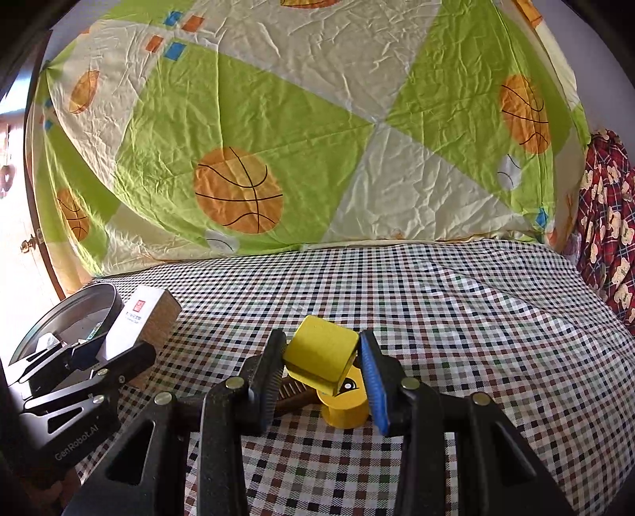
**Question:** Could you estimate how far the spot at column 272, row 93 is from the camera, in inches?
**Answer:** 11.3 inches

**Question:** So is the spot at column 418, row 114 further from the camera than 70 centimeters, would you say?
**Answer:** no

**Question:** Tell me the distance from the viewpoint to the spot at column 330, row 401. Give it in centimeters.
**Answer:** 14.0 centimeters

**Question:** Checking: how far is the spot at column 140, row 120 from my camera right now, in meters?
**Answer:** 0.288 meters

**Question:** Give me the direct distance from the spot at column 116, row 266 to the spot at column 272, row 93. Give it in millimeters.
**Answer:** 520 millimeters

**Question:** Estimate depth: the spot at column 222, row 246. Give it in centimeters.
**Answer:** 43.8 centimeters

